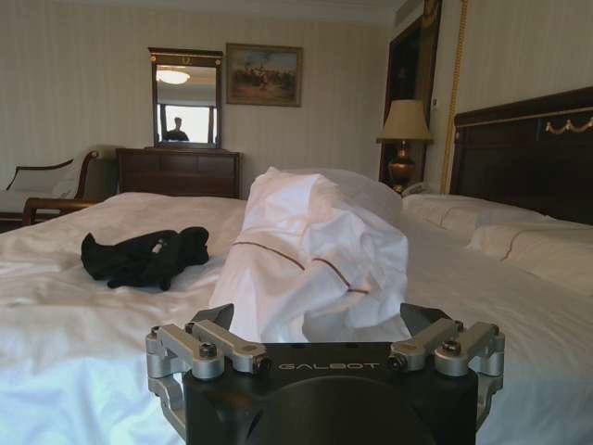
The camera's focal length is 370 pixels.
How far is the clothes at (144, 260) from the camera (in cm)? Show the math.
True size ~ 27.9 cm
Edges: (83, 264), (208, 256)
Apparent size = sqrt((208 - 83)**2 + (264 - 256)**2) = 125 px
Depth = focal length * true size / apparent size = 370 * 27.9 / 125 = 82.6 cm
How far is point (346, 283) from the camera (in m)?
0.478
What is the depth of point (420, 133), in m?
2.721
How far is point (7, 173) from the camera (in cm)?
384.4
